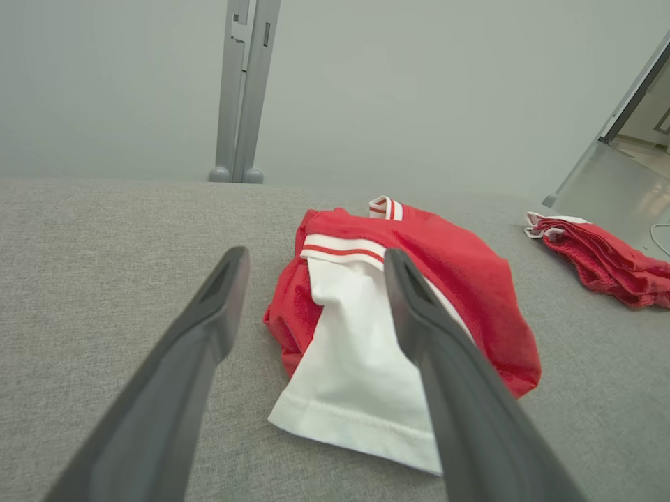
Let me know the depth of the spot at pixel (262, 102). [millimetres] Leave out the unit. 599
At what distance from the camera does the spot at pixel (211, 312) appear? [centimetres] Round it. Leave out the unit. 8
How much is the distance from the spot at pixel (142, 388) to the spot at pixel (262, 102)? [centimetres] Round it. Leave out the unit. 62
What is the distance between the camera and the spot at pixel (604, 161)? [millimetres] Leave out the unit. 2944
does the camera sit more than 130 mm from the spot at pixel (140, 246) Yes.
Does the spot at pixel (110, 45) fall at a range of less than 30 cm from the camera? No.
